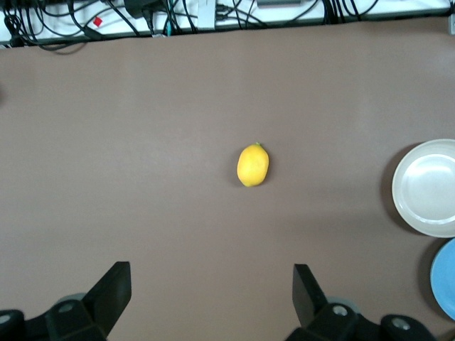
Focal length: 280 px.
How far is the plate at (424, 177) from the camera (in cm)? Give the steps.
Real size ≈ 18.2 cm
Edges: (423, 143), (423, 232)
Size in pixels = 232 − 143 = 89 px
Distance from the camera = focal length × real size / size in pixels = 280 × 18.2 / 89 = 57.3 cm
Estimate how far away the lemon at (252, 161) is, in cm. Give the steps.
Real size ≈ 8.4 cm
Edges: (252, 144), (252, 185)
Size in pixels = 185 − 144 = 41 px
Distance from the camera = focal length × real size / size in pixels = 280 × 8.4 / 41 = 57.4 cm
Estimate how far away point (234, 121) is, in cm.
60.7
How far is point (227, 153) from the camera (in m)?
0.608
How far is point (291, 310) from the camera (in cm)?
59.8
